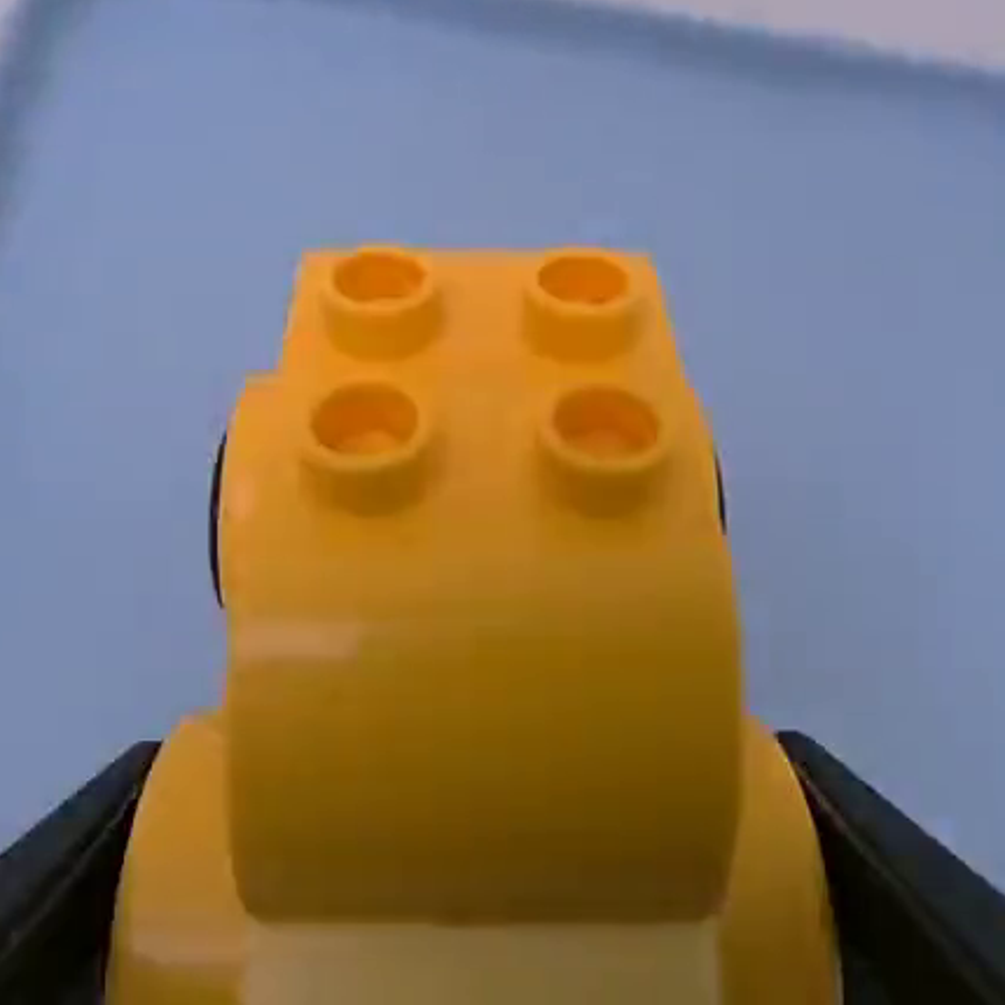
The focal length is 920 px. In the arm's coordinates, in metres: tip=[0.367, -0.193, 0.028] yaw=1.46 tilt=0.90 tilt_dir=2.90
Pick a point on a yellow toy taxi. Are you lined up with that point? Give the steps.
Yellow toy taxi: at (482, 749)
Spot straight below the gripper: (479, 790)
Error right in the image ≈ -0.005 m
Error up in the image ≈ 0.000 m
Image right, in the arm's axes = (cos(yaw), sin(yaw)) = (cos(1.46), sin(1.46)) = (0.111, 0.994)
Image up, in the arm's axes = (-sin(yaw), cos(yaw)) = (-0.994, 0.111)
Move = error right × image right + error up × image up = -0.005 × (0.111, 0.994) + 0.000 × (-0.994, 0.111) = (-0.001, -0.005) m
New position = tip + move = (0.367, -0.193) + (-0.001, -0.005) = (0.366, -0.198) m
Length of the move = √((-0.001)² + (-0.005)²) = 0.005 m
Lined up (within 0.02 m)? 0.005 < 0.02, so yes
